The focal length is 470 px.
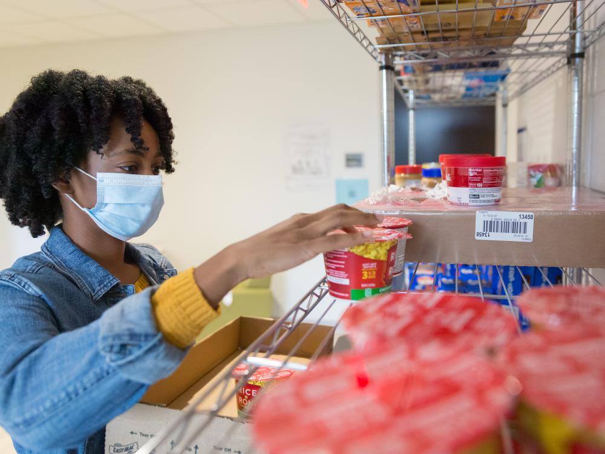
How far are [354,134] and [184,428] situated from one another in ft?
12.7

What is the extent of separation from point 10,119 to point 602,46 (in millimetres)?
1588

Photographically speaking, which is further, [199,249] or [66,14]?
[199,249]

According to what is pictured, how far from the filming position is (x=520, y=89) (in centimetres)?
233

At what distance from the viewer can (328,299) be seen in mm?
4320

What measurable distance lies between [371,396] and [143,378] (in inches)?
14.3

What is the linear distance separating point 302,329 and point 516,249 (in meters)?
0.81

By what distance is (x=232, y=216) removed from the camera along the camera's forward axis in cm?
454

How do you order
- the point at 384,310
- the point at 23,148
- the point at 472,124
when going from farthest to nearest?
the point at 472,124 → the point at 23,148 → the point at 384,310

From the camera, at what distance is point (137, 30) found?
4.29 metres

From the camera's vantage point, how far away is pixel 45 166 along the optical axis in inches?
46.8

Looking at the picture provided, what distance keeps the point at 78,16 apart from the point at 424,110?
9.67 feet

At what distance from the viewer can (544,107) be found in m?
2.02

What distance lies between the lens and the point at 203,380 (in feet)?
4.46

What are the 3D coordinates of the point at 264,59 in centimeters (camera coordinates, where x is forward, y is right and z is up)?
(425, -35, 153)

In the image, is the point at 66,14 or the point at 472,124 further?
the point at 66,14

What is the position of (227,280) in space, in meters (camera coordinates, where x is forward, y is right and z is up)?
(0.66, -0.11, -0.08)

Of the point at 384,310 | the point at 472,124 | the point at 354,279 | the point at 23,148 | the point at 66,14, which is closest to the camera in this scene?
the point at 384,310

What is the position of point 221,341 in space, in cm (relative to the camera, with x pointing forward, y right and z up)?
(151, -26, -37)

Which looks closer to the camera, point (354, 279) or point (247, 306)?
point (354, 279)

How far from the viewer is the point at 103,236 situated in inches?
50.9

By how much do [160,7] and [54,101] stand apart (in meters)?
2.81

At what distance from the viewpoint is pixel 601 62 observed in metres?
1.29
